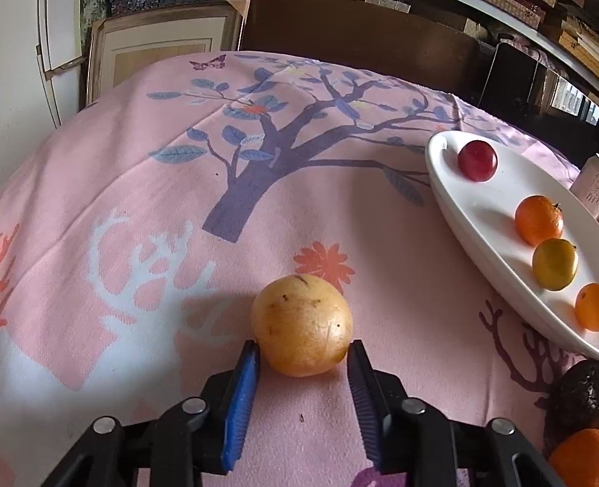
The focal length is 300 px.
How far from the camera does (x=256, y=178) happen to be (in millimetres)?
203

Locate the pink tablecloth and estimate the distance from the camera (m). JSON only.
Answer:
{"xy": [109, 226], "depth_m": 0.152}

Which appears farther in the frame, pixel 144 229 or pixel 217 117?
pixel 217 117

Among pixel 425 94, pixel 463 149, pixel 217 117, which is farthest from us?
pixel 425 94

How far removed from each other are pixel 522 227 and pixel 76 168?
349 mm

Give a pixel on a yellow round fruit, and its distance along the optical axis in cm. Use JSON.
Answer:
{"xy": [301, 324], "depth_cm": 10.0}

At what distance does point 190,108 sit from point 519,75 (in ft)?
3.552

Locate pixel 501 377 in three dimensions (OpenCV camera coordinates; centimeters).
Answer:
(10.9, 6.9, 12.4)

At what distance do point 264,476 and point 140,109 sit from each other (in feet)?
1.032

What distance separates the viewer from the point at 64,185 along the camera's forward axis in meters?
0.166

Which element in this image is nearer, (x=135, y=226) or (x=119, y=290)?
(x=119, y=290)

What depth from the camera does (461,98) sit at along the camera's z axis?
899mm

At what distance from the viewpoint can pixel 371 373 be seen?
8.9cm

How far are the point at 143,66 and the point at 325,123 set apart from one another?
1.018 metres

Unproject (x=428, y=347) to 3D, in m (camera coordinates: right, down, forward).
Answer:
(0.064, 0.050, 0.133)

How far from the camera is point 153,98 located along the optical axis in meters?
0.279

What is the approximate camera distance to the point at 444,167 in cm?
23.2

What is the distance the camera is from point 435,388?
0.391 feet

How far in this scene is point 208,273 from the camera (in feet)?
0.481
